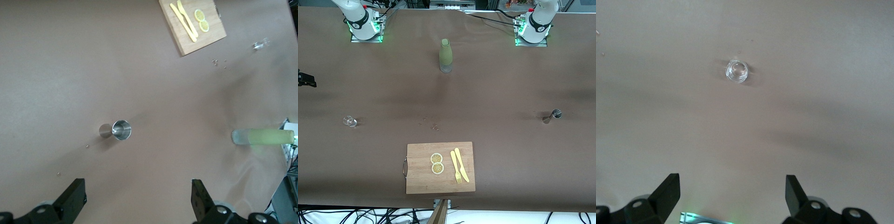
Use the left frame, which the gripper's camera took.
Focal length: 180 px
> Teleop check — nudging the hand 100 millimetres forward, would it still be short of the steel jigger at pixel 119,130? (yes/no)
Yes.
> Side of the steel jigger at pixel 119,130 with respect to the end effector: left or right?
left
